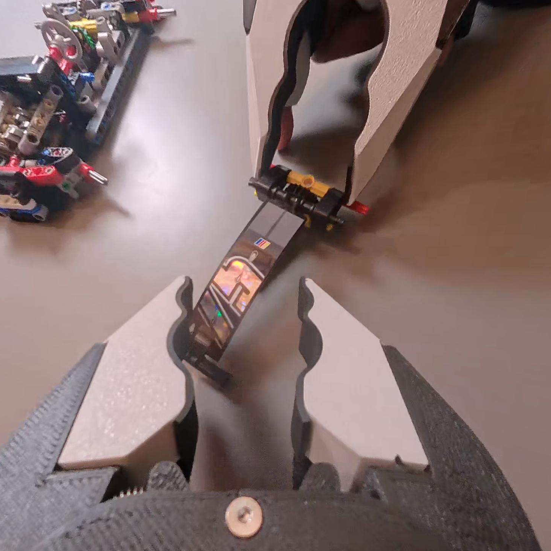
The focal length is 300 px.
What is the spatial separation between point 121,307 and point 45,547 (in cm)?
14.6

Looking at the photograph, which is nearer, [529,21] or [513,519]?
[513,519]

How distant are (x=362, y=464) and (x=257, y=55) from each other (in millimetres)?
170

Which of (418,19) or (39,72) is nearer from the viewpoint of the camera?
(418,19)

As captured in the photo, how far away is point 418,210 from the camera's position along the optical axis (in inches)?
7.18

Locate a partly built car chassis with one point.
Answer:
(52,110)

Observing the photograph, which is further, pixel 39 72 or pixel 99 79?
pixel 99 79

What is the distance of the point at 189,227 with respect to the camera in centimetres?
19.2

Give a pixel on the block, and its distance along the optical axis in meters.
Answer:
(300, 191), 0.169 meters

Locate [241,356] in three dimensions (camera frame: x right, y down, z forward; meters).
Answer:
(-0.018, 0.043, 0.154)

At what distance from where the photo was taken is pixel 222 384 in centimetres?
14.4

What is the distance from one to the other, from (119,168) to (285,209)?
0.134m

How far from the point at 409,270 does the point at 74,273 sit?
0.198 m

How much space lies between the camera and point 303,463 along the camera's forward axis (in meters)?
0.127

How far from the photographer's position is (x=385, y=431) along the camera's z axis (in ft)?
0.221

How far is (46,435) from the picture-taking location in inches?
2.30

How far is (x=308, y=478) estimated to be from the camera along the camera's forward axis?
56mm

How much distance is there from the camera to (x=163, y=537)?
0.137 ft

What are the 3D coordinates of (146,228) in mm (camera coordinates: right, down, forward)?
(-84, -29, 194)
